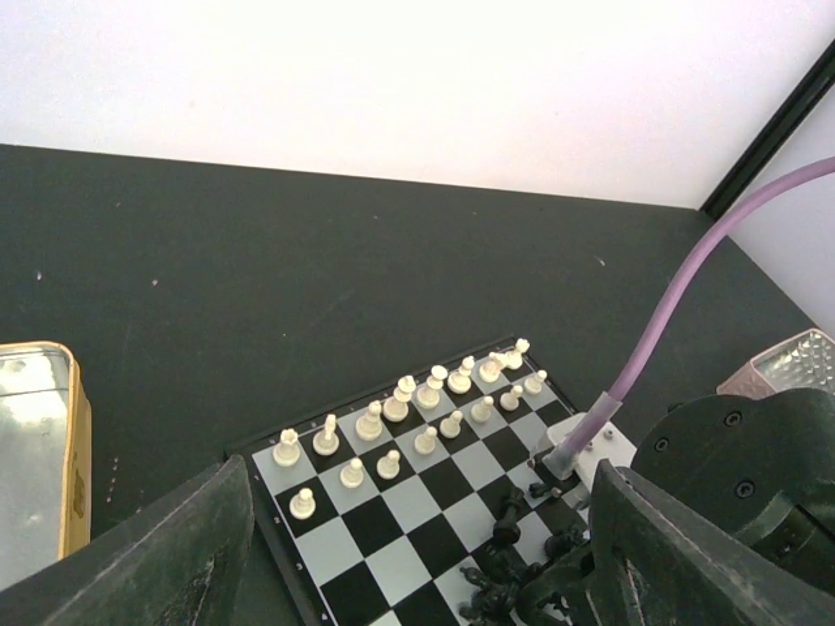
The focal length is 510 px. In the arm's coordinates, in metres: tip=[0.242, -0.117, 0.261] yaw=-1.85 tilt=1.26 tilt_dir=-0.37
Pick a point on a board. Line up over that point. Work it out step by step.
Board: pixel (379, 557)
Going straight down, the gripper lands: below the image
Error right in the image ~ 0.040 m
Error up in the image ~ 0.078 m
Image right, in the arm's axes = (cos(yaw), sin(yaw)) = (cos(-1.85), sin(-1.85)) = (-0.276, -0.961)
Image up, in the arm's axes = (-sin(yaw), cos(yaw)) = (0.961, -0.276)
Move = error right * image right + error up * image up = 0.040 * (-0.276, -0.961) + 0.078 * (0.961, -0.276) = (0.064, -0.060) m
Target = tip + move = (0.242, -0.117) + (0.064, -0.060) = (0.306, -0.177) m
Distance to move = sqrt(0.064**2 + (-0.060)**2) = 0.088 m
Already lined up (within 0.02 m)? 0.088 >= 0.02, so no
